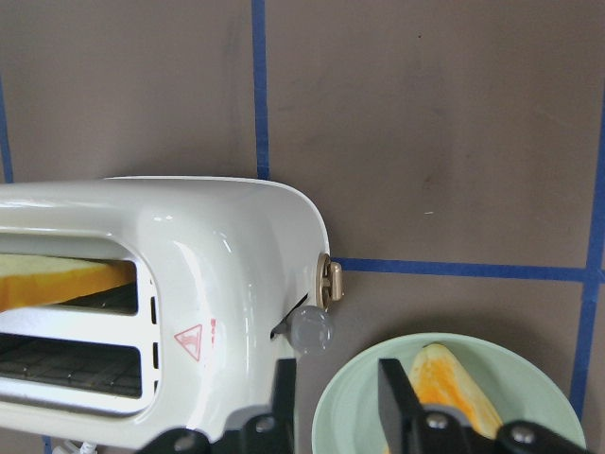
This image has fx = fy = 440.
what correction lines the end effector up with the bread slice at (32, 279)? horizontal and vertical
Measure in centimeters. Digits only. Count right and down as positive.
-11.6, -3.8

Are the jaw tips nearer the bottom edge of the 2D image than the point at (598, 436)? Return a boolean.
false

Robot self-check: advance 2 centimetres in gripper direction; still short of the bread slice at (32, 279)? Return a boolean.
false

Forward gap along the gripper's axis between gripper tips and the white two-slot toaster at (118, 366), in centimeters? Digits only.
7.7

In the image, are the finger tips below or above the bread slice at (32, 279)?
below

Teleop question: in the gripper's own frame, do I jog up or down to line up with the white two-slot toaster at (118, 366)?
down

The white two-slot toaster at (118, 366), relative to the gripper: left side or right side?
left

